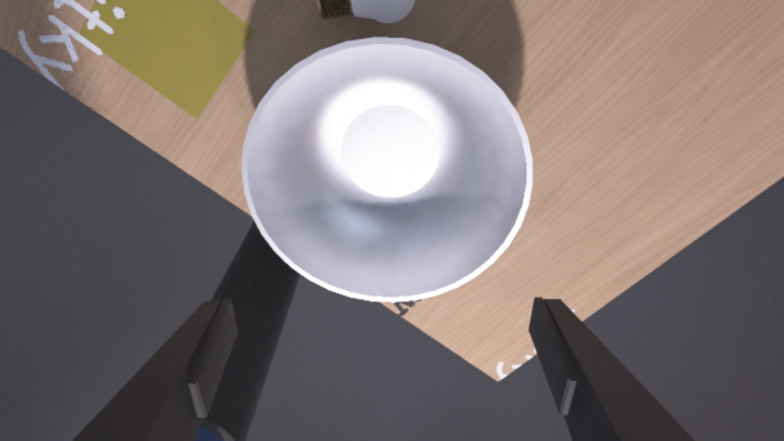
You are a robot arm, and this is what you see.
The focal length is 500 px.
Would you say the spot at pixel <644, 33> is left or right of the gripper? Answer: Pretty sure it's right.
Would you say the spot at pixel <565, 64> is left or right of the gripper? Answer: Pretty sure it's right.
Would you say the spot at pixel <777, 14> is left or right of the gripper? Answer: Pretty sure it's right.
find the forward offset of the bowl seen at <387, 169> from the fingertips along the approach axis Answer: Something like 19.1 cm.
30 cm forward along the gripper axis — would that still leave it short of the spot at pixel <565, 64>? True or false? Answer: False
